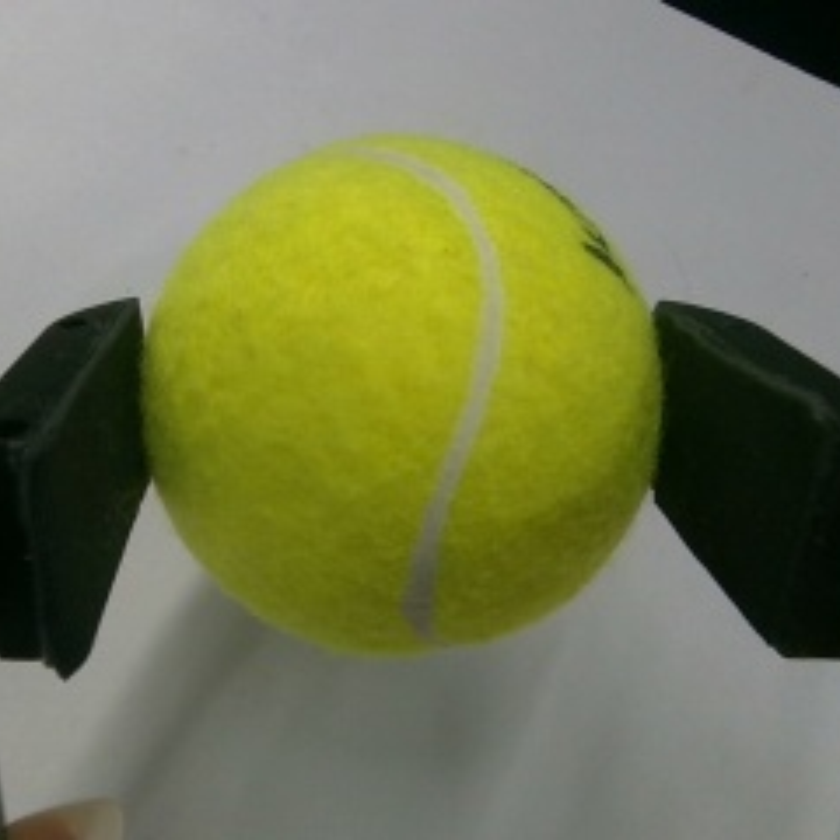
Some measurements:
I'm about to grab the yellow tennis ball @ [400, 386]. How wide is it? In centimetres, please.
5.6 centimeters
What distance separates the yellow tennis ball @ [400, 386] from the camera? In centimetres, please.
6.6 centimeters
